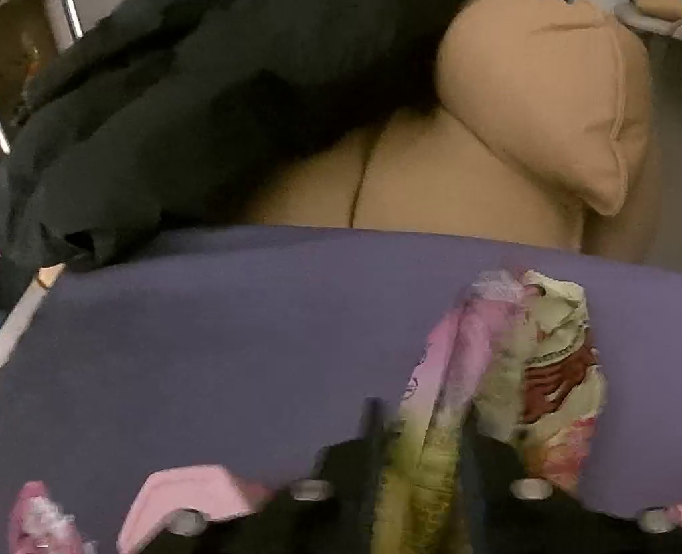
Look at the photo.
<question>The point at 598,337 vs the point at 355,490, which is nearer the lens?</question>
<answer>point at 355,490</answer>
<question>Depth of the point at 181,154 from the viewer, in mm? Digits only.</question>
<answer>281</answer>
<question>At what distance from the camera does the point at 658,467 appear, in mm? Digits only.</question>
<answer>112</answer>
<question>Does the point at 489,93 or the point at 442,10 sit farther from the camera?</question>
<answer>point at 442,10</answer>
